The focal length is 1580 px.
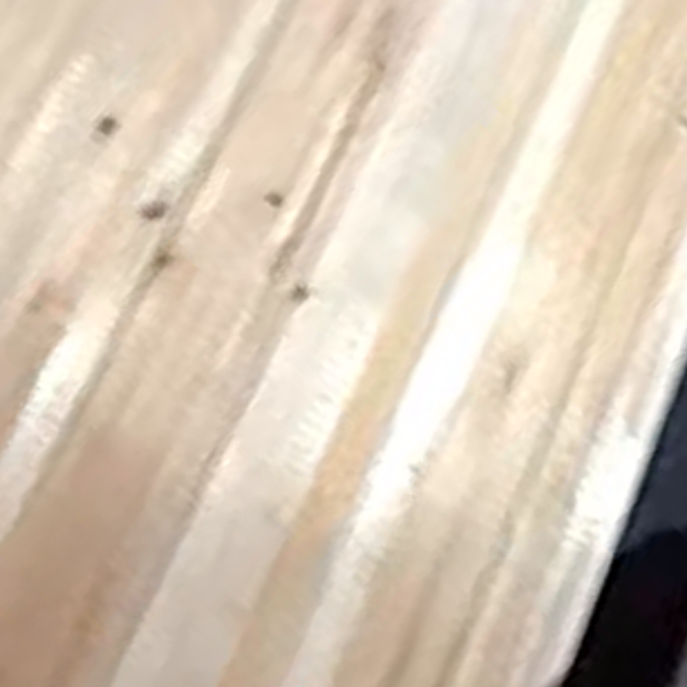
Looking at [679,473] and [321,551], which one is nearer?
[321,551]

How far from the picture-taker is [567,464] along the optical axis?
55.4 centimetres

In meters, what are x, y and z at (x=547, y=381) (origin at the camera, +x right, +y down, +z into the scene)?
(0.072, 0.014, 0.564)

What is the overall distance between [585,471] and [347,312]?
0.10 m

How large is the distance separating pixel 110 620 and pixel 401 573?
0.10 metres

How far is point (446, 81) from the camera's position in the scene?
601mm

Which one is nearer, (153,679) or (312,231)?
(153,679)

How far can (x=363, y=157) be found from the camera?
0.59m

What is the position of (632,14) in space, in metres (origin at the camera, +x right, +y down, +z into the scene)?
(0.111, -0.127, 0.617)

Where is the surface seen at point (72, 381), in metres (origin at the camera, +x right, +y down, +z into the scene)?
(-0.095, 0.013, 0.548)

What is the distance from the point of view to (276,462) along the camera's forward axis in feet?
1.78

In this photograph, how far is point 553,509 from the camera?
0.55 metres

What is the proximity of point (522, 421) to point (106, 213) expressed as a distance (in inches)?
6.58

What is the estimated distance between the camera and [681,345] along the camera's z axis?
57.1 centimetres

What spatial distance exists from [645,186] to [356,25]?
125 millimetres

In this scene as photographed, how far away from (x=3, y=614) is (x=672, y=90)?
312 mm

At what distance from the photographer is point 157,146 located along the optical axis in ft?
1.91

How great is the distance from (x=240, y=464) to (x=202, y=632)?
0.196 ft

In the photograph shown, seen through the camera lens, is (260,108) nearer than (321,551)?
No

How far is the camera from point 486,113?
59.7 cm

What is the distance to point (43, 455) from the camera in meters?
0.54
